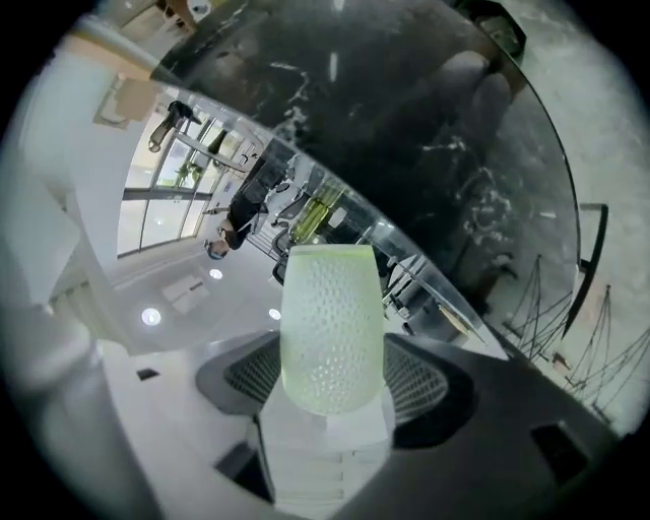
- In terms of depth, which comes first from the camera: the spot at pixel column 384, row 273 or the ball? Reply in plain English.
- I don't see any ball in this image.
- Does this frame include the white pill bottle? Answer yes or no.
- No
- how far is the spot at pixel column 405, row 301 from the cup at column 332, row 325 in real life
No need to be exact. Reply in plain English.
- They're about 2.0 m apart.
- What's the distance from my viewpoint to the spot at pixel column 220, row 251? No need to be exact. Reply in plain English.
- The spot at pixel column 220, row 251 sits about 1.5 m away.
